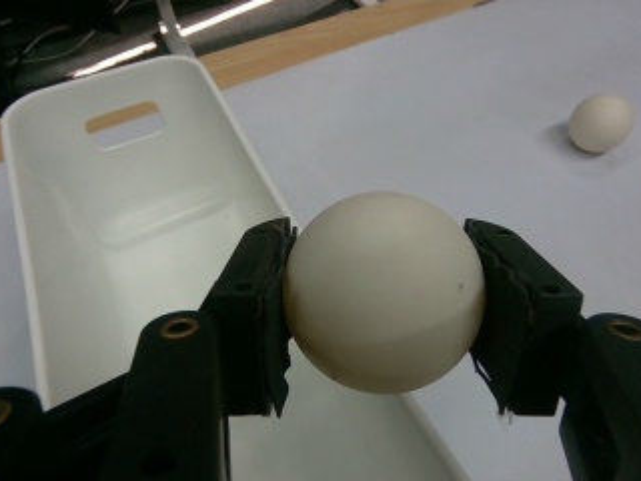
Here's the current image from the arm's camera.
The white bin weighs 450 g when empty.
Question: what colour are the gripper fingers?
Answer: The gripper fingers are black.

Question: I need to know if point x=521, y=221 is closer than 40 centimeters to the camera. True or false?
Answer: true

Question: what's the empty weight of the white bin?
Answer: The white bin weighs 450 g empty.

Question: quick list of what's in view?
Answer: two whitish balls, white bin, black gripper, pale tabletop

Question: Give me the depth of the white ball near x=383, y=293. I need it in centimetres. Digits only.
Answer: 7.7

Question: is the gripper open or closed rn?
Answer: It's closed on something, with the jaws held apart by what they're gripping.

